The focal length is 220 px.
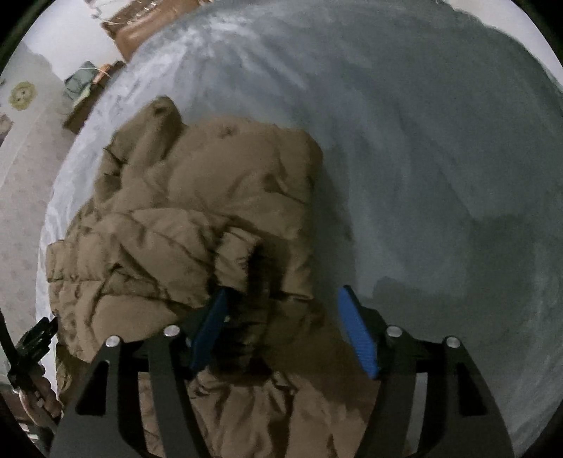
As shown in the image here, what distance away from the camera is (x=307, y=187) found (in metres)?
0.145

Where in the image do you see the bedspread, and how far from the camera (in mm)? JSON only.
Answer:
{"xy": [422, 159], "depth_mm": 160}

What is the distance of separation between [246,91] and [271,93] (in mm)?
48

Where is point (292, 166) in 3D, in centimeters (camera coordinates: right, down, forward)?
(0.7, -4.6, 14.7)

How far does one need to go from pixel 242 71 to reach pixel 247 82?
0.169 feet

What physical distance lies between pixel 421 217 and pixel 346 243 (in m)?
0.066

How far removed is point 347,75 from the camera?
223mm

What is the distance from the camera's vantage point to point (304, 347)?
121 mm

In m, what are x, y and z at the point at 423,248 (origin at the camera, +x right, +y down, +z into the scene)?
(0.106, 0.012, 0.139)

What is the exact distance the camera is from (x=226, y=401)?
0.370ft

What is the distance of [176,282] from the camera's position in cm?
11.8

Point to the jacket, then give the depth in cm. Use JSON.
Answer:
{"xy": [197, 197], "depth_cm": 14.6}

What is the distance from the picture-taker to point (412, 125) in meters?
0.173

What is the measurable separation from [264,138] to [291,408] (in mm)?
188

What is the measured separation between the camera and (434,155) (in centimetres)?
15.7

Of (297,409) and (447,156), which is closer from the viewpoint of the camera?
(297,409)

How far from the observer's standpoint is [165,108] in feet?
0.722

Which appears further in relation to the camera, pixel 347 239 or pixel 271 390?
pixel 347 239

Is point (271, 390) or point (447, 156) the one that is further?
point (447, 156)
